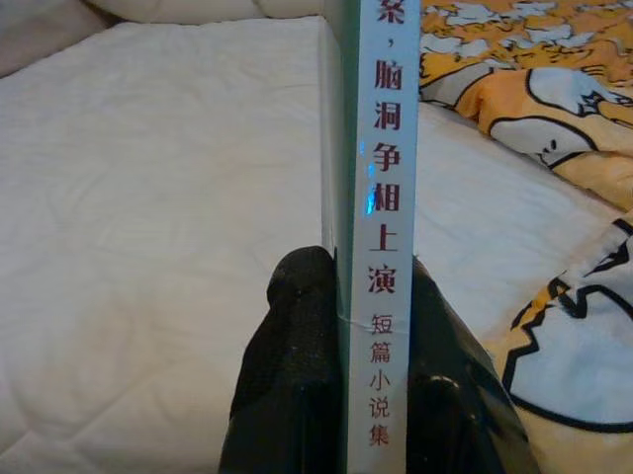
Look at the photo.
> How far does the camera sit from the thin book at <381, 189>?
approx. 0.062 m
> Which object lies further away from the lens, point <79, 189> or point <101, 60>?
point <101, 60>
> What depth does the camera see point <442, 232> at?
approx. 0.407 m
> Tell me the depth offset from point <192, 454> to point <291, 170>.
approx. 0.217 m
> Is the separation between point <202, 431> and the camera under 0.46 m? Write 1 for yes and 0 for no.
1
> Range to point <184, 335>?
approx. 0.333 m
